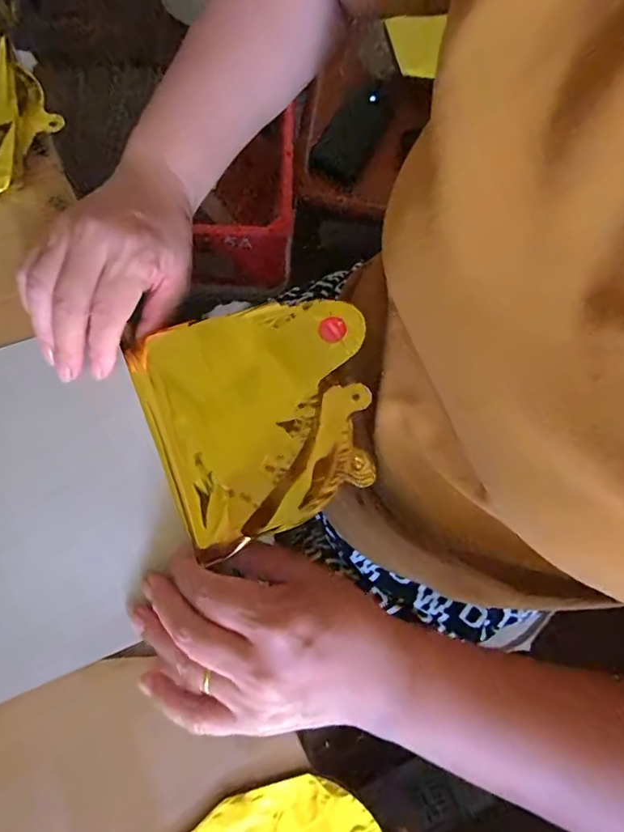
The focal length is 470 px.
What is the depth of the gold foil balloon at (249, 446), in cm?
25.9
